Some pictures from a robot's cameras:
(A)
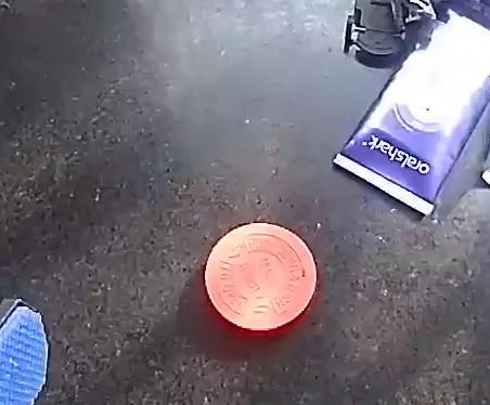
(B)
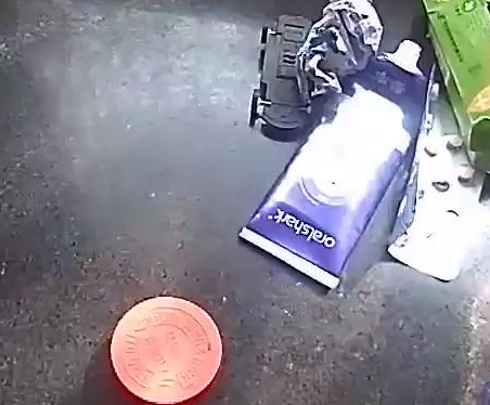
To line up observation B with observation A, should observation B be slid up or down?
Up
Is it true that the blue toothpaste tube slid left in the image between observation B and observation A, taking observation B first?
No
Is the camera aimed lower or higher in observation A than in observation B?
Lower
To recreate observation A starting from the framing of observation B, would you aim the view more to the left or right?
Left
